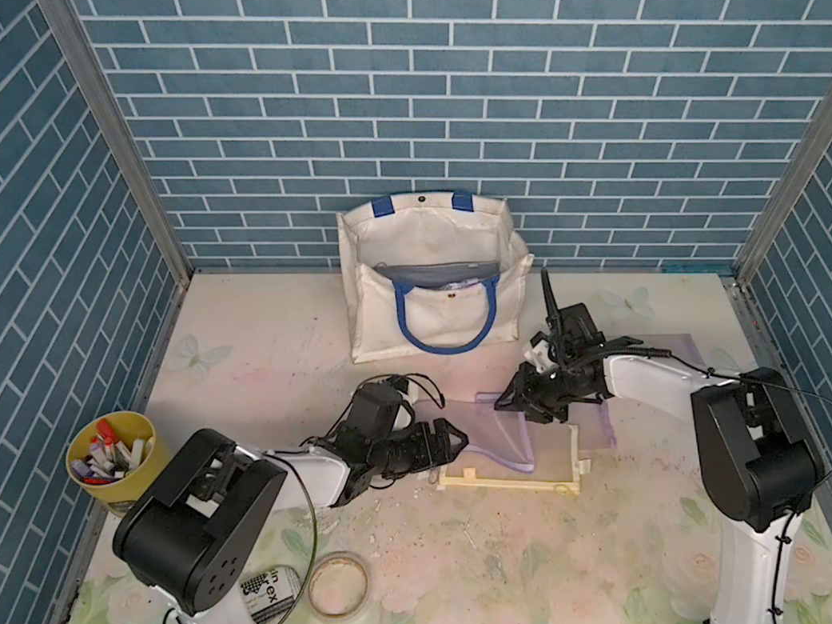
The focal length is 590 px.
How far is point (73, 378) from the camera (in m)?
0.907
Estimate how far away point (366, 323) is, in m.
1.023
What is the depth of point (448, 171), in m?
1.084
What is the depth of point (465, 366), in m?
1.076
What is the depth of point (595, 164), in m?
1.076
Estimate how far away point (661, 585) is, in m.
0.843
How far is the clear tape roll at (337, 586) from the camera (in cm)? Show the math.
Endpoints: (304, 586), (370, 586)
Real size ≈ 9.2 cm
Apparent size = 370 - 304 = 66 px
Distance = focal length * real size / apparent size = 590 * 9.2 / 66 = 82.2 cm
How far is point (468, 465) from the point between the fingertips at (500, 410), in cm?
10.5
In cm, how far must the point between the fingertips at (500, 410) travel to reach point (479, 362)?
12.9
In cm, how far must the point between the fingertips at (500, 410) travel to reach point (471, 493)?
14.3
